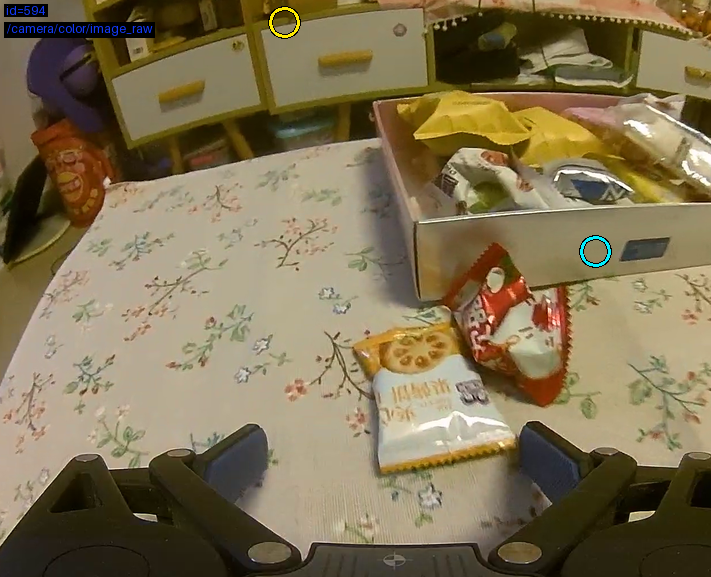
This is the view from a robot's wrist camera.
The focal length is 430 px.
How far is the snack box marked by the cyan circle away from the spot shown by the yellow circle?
about 0.896 meters
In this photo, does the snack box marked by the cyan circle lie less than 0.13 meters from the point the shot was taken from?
no
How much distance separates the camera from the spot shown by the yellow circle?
about 0.812 meters
